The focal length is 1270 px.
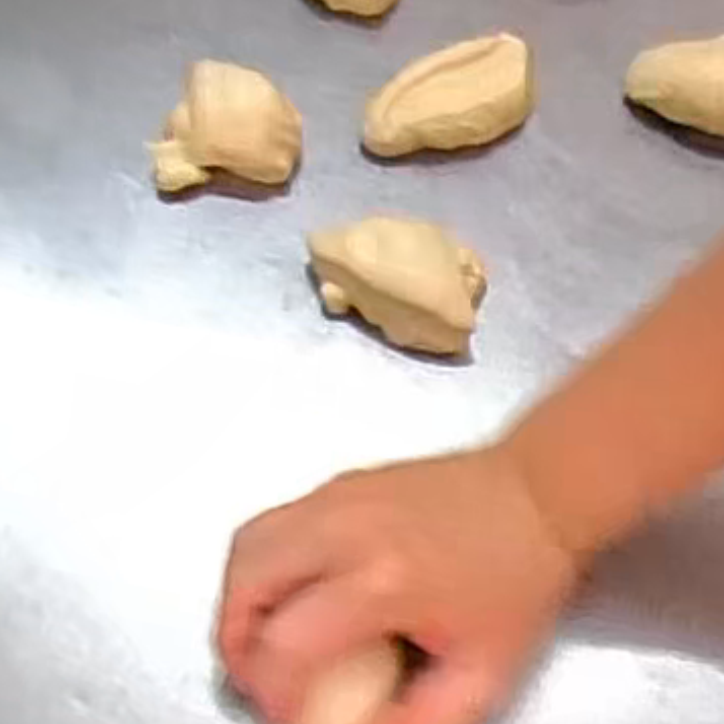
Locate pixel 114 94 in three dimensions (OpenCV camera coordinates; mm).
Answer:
(-122, -132, 613)

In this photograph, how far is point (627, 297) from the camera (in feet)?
1.838

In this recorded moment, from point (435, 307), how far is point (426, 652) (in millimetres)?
151

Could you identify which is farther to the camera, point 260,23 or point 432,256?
point 260,23

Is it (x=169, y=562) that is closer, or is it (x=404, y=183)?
(x=169, y=562)

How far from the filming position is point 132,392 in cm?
53.3

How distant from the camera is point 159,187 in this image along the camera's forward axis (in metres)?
0.582

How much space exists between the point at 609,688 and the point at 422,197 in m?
0.231

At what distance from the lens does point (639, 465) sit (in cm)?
43.7

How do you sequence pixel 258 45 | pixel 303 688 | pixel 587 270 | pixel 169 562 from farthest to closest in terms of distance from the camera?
pixel 258 45 > pixel 587 270 > pixel 169 562 > pixel 303 688

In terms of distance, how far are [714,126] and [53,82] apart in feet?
1.047

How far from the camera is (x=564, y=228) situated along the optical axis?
58.4 cm

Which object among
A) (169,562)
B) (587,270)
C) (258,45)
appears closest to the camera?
(169,562)

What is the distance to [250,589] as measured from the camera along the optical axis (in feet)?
1.459

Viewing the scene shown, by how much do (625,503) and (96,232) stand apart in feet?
0.885

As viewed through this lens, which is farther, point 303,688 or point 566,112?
point 566,112

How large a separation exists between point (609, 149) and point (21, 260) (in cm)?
28.1

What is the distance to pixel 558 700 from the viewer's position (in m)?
0.481

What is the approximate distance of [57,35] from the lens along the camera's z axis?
0.630 metres

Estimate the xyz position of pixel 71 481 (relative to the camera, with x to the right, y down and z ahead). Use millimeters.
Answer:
(-119, 49, 515)

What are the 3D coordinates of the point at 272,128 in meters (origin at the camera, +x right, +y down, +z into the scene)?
(-0.041, -0.107, 0.574)

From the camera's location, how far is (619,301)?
0.560 metres

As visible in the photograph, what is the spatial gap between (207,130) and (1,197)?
4.07 inches
